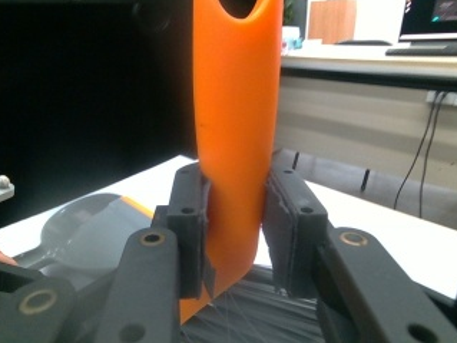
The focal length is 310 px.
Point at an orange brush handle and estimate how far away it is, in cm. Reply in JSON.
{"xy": [237, 43], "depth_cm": 7.7}
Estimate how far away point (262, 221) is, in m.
0.103
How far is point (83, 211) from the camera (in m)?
0.435
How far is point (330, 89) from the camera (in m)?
1.440
